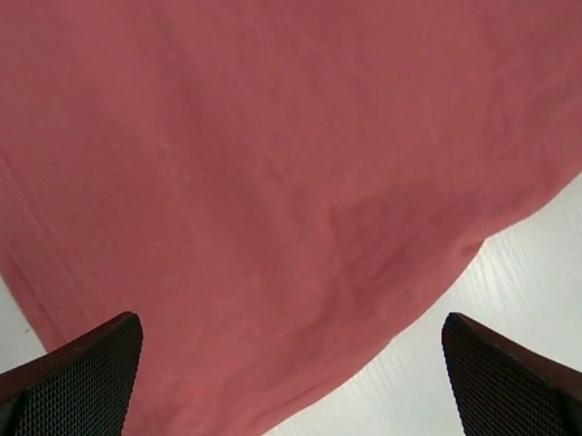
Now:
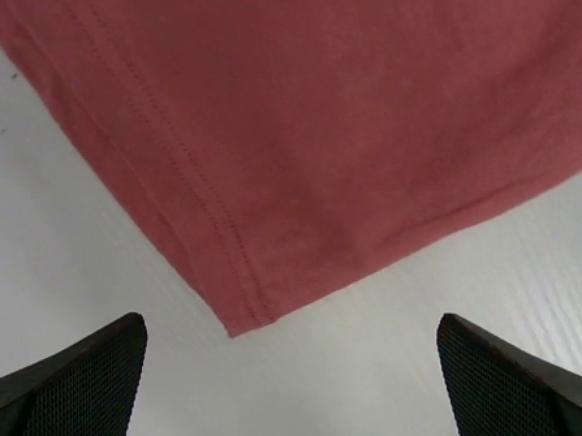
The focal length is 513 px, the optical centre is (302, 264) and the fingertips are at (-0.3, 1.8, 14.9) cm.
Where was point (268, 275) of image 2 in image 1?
out of view
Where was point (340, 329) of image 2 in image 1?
out of view
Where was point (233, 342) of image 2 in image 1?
out of view
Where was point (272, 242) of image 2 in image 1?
[182, 428]
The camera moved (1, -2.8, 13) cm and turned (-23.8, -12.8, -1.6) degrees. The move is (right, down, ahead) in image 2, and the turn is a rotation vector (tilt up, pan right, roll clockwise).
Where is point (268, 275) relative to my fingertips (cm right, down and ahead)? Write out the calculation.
Match in image 1: out of view, so can't triangulate
Depth ≈ 19.4 cm
Right of the camera = (x − centre x) × depth ÷ focal length = (268 − 302) × 19.4 ÷ 513 = -1.3 cm
Down from the camera = (y − centre y) × depth ÷ focal length = (275 − 264) × 19.4 ÷ 513 = 0.4 cm
From the fingertips = (right, down, depth) − fingertips = (-1.3, 0.4, 19.4) − (-0.3, 1.8, 14.9) = (-1.0, -1.4, 4.5) cm
Between the fingers? no
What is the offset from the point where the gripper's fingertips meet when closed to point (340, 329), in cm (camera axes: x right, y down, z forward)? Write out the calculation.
Match in image 1: out of view, so can't triangulate
Depth ≈ 21.3 cm
Right of the camera = (x − centre x) × depth ÷ focal length = (340 − 302) × 21.3 ÷ 513 = 1.6 cm
Down from the camera = (y − centre y) × depth ÷ focal length = (329 − 264) × 21.3 ÷ 513 = 2.7 cm
From the fingertips = (right, down, depth) − fingertips = (1.6, 2.7, 21.3) − (-0.3, 1.8, 14.9) = (1.9, 0.9, 6.4) cm
Between the fingers? no
